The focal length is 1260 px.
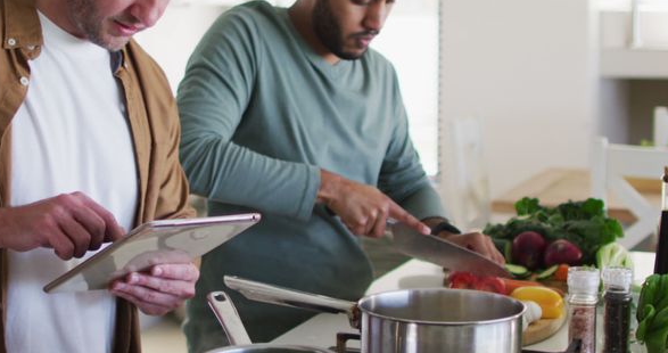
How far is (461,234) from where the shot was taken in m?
2.25

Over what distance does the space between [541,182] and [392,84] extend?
2.73 m

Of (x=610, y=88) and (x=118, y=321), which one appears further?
(x=610, y=88)

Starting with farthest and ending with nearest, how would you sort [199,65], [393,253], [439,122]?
[439,122] > [393,253] > [199,65]

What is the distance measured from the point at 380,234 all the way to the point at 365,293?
0.79 ft

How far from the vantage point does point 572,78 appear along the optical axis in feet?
19.3

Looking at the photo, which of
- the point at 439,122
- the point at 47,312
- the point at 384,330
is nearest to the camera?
the point at 384,330

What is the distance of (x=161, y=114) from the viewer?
1793mm

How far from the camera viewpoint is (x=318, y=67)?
7.53 feet

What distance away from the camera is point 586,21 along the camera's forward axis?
5.80 meters

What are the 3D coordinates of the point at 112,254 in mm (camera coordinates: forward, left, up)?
(1421, 252, -89)

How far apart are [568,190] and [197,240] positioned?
351 centimetres

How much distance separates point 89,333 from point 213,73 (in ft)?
2.14

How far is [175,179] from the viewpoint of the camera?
1.84 m

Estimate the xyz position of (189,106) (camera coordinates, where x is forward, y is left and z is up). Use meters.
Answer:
(2.16, 0.25, 0.12)

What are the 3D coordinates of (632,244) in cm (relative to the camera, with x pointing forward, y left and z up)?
(393, -91, -21)

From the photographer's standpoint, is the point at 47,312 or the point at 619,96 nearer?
the point at 47,312

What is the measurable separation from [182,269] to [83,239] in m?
0.20

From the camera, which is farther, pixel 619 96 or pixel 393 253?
pixel 619 96

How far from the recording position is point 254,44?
7.32 feet

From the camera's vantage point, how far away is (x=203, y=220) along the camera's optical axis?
140cm

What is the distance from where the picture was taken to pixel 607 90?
6229 mm

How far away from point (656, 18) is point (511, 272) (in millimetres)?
4954
